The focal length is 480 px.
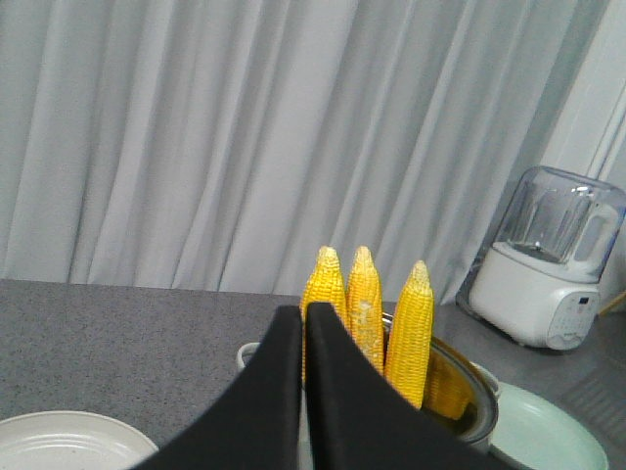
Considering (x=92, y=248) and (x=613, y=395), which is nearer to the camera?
(x=92, y=248)

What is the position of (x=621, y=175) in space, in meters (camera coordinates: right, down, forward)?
(0.803, -0.100, 1.218)

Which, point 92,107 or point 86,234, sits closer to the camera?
point 92,107

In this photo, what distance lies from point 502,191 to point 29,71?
907 millimetres

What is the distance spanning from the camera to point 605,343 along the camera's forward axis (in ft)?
3.856

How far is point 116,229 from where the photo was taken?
2.483 ft

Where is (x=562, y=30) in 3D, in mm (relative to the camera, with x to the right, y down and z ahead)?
(525, -371, 974)

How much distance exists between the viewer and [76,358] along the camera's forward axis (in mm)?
600

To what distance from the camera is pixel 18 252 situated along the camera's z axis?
72.0 centimetres

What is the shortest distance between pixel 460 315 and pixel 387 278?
0.640 ft

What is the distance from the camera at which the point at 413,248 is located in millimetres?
1046

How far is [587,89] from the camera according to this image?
3.536 feet

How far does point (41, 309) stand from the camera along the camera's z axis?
677 millimetres

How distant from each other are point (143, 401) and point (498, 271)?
30.70 inches

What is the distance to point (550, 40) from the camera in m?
0.981

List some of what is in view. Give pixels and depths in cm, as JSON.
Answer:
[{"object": "blender", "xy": [548, 265], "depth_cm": 98.8}]

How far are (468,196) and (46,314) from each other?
0.810m

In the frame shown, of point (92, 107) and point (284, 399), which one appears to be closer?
point (284, 399)
